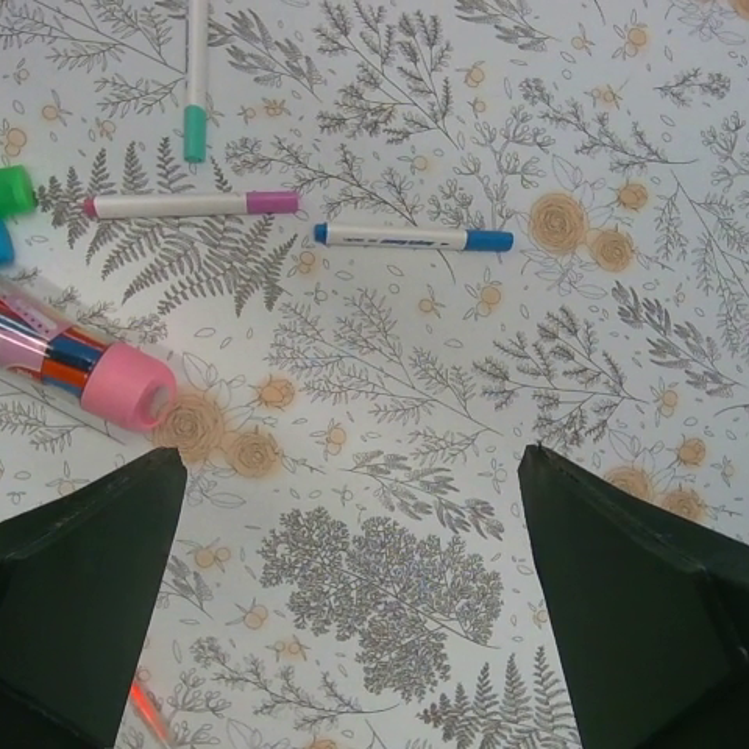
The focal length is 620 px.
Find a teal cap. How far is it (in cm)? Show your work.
Position in the image: (194, 116)
Opposite edges: (195, 106), (195, 163)
Size in the image = 163 - 106 = 57 px
Physical size ≈ 3.3 cm
Distance = focal length · physical size / size in the image = 620 · 3.3 / 57 = 35.9 cm
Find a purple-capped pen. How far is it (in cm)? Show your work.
Position in the image: (163, 203)
Opposite edges: (83, 207), (298, 202)
Size in the image = √((298 - 83)² + (207 - 202)²) = 215 px
Physical size ≈ 12.4 cm
Distance = focal length · physical size / size in the image = 620 · 12.4 / 215 = 35.8 cm
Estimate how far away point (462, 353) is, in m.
0.39
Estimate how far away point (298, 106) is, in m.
0.38
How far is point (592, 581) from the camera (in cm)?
10.4
